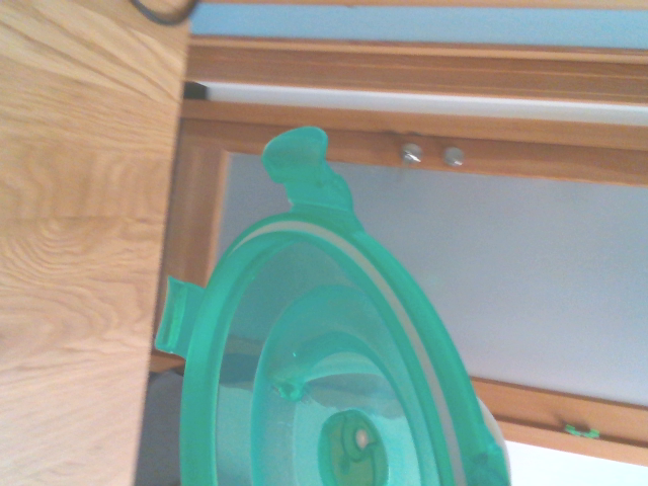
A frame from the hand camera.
1. Tell me: pixel (501, 280) or pixel (49, 438), which is nearer the camera?
[A] pixel (49, 438)
[B] pixel (501, 280)
[A] pixel (49, 438)
2. How far apart, point to point, are pixel (432, 190) and pixel (348, 42)?
[A] 0.59 metres
[B] 1.29 metres
[A] 0.59 metres
3. What's the depth to pixel (523, 159)?
[A] 1.48 metres
[B] 0.70 metres
[C] 1.02 metres
[D] 2.15 metres
[D] 2.15 metres
4. I'd like to know the distance between pixel (501, 280) and pixel (523, 159).
[A] 0.43 metres
[B] 1.60 metres
[C] 0.22 metres
[D] 0.83 metres
[A] 0.43 metres
